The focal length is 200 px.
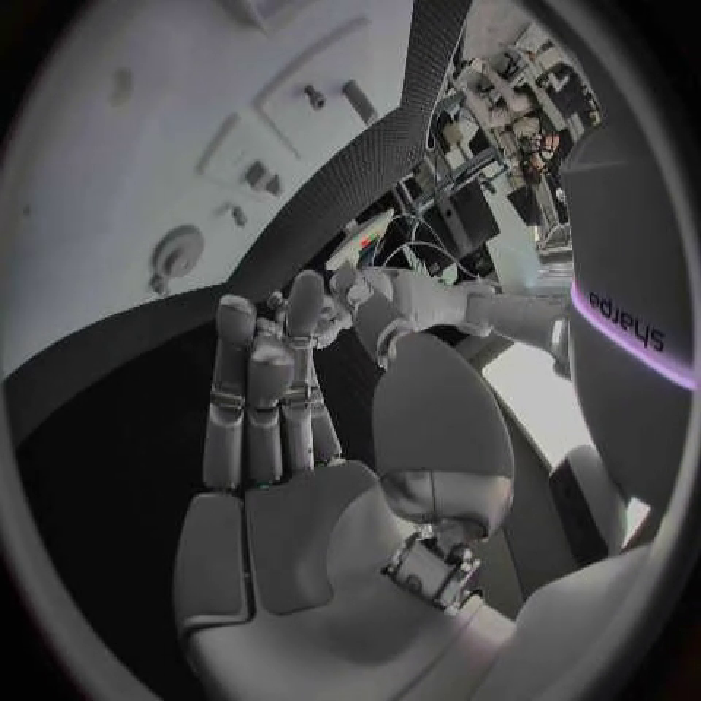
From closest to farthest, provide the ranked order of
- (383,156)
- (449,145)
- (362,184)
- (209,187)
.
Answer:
(209,187) < (383,156) < (362,184) < (449,145)

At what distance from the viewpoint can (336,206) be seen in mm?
414

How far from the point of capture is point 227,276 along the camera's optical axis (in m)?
0.309

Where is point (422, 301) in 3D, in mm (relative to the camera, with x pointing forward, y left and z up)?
(353, -147, 73)

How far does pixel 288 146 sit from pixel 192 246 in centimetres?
13.6

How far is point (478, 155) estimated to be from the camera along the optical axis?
0.715 metres

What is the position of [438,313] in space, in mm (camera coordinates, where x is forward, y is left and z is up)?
(370, -190, 59)

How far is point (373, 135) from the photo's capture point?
0.238 meters

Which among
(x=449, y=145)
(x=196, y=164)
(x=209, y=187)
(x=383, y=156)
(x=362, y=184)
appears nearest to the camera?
(x=196, y=164)

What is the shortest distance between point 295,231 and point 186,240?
264mm

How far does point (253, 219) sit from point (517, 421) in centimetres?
198.7

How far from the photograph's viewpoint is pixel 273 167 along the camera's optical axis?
176 millimetres

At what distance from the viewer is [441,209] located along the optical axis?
0.911 metres

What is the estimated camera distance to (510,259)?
2194mm

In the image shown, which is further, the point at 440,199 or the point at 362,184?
the point at 440,199

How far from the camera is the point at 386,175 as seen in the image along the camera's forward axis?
0.420 meters

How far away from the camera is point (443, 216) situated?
943 millimetres

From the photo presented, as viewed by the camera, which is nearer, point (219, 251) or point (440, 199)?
point (219, 251)

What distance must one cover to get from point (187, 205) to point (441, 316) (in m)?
0.430

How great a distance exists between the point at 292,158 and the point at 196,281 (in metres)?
0.197

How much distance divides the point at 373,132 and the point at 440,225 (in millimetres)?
965

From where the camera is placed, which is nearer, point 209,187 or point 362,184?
point 209,187

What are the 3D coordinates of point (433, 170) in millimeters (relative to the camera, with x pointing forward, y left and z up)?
(1281, -729, 1203)
